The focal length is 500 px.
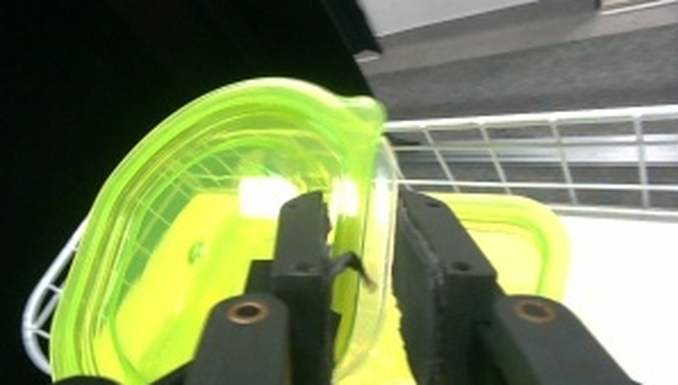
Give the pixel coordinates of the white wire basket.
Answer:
[633, 126]

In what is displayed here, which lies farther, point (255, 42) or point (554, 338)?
point (255, 42)

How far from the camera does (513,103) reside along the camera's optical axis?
144.9 cm

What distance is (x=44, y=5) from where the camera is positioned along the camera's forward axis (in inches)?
40.62

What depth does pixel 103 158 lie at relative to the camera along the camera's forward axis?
1177mm

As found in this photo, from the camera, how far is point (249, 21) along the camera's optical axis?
138.1 centimetres

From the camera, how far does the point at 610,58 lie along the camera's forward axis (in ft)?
4.562

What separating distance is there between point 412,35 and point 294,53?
0.660m

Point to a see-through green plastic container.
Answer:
(178,263)

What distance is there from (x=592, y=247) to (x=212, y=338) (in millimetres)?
173

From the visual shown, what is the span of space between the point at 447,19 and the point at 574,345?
185.9 centimetres

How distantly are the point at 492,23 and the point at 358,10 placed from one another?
464 mm

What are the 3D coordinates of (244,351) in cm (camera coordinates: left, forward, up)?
(1.3, 6.4, -2.1)

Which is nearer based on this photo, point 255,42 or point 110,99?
point 110,99

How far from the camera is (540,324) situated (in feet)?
0.229

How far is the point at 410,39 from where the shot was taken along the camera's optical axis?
1890 millimetres

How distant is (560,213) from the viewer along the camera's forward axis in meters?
0.211

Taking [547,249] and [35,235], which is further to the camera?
[35,235]

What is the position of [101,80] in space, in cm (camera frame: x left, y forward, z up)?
(56.3, 115.0, 26.4)
